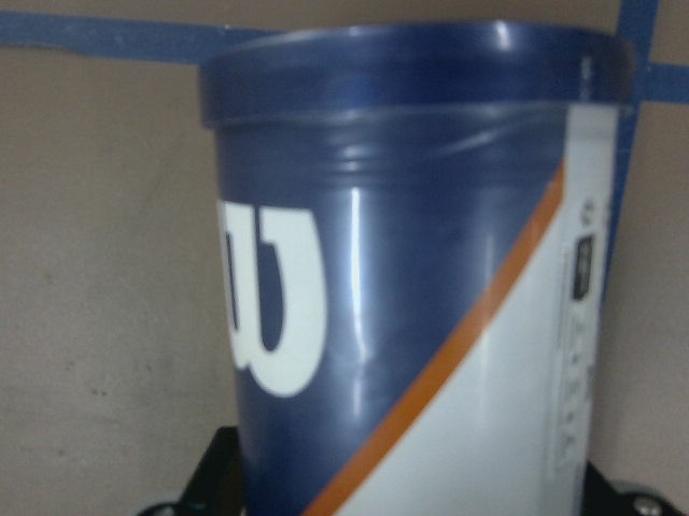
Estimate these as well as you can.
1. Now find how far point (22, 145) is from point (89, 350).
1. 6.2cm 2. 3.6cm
1
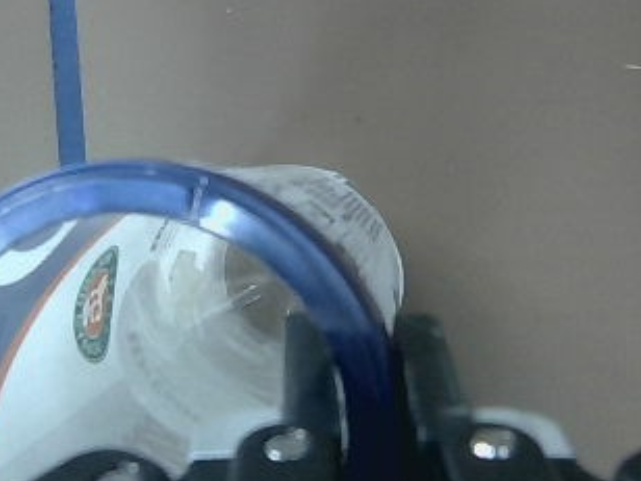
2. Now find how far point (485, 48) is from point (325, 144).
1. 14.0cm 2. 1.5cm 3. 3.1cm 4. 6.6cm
4
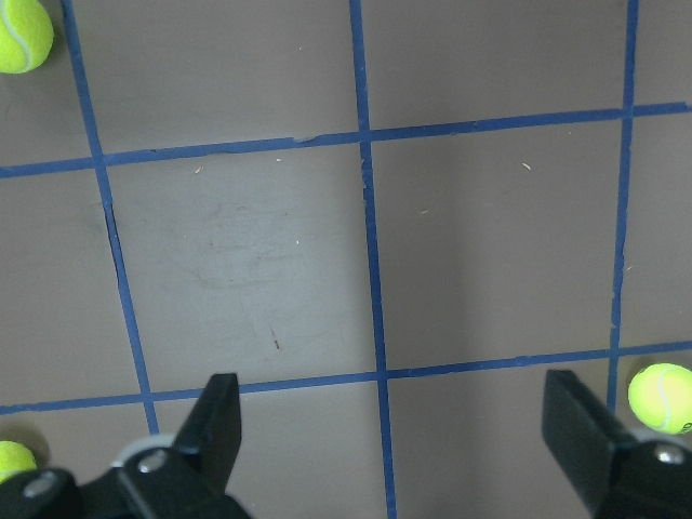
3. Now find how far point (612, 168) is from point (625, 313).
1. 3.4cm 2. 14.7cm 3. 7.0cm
2
